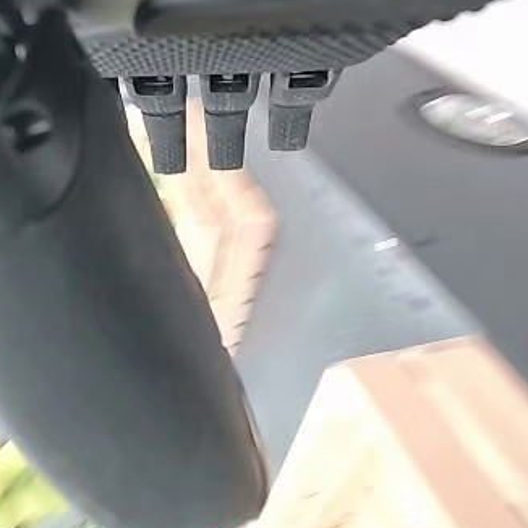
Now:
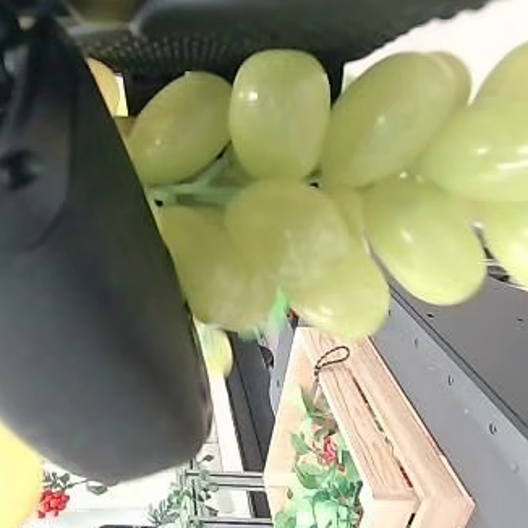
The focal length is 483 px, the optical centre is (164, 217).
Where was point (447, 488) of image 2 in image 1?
[251, 211]
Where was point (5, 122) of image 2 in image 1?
on the gripper
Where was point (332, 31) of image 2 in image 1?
on the gripper
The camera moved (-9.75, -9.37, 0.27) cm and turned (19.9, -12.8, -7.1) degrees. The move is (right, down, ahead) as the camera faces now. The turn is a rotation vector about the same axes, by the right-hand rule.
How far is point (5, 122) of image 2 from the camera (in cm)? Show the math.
Match in image 1: it moves with the camera, so can't triangulate
Depth by eye ≈ 5.0 cm
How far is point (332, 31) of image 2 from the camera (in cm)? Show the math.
Match in image 1: it moves with the camera, so can't triangulate
Depth by eye ≈ 7.3 cm
